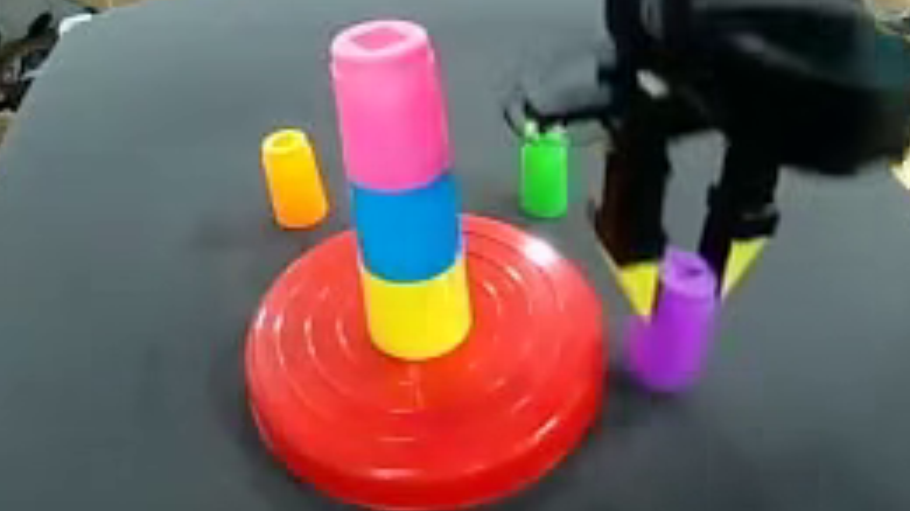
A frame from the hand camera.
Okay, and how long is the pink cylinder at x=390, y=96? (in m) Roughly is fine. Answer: Somewhere around 0.06 metres.
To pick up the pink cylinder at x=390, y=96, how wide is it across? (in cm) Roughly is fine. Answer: Looks like 4 centimetres.
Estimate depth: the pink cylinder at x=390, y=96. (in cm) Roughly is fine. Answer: About 24 centimetres from the camera.
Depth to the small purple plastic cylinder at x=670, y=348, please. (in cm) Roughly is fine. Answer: About 30 centimetres.
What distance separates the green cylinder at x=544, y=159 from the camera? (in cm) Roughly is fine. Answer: Looks like 40 centimetres.
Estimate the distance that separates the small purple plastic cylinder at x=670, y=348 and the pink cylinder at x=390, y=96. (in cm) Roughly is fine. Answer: That's roughly 17 centimetres.
